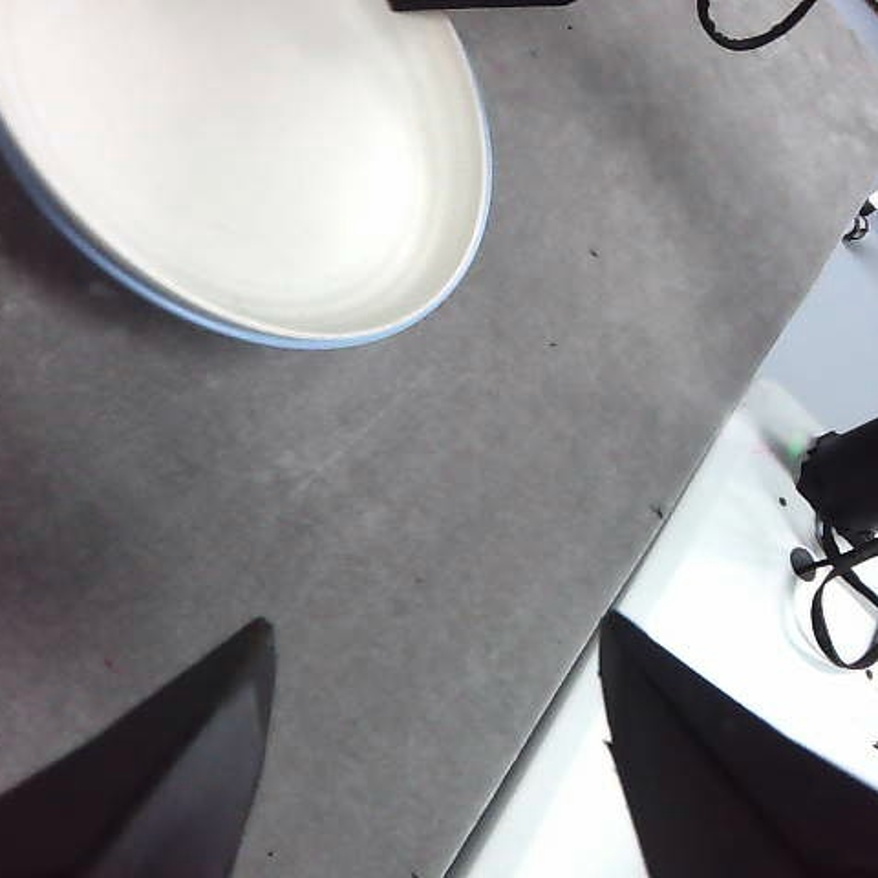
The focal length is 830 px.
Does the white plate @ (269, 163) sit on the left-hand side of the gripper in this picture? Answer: Yes.
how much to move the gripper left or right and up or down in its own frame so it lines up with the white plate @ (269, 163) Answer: Left by 0.074 m, up by 0.057 m.
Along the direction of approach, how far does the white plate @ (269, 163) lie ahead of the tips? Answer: 0.272 m.
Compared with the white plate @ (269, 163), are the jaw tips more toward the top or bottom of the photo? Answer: Bottom.
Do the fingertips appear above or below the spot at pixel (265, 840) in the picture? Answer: Above.
